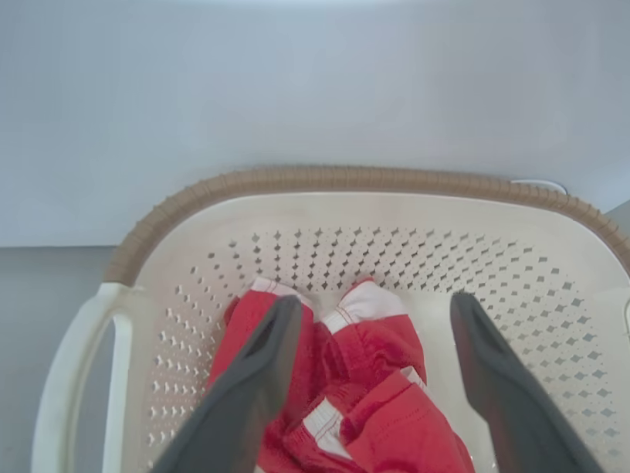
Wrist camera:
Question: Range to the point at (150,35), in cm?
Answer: about 12 centimetres

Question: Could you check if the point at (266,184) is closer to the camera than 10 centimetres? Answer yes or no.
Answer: no

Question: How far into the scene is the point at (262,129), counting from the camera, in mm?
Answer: about 156 millimetres

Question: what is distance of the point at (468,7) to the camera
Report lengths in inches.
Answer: about 4 inches

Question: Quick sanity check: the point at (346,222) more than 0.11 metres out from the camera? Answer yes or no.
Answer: yes

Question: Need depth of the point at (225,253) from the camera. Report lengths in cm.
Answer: about 23 centimetres

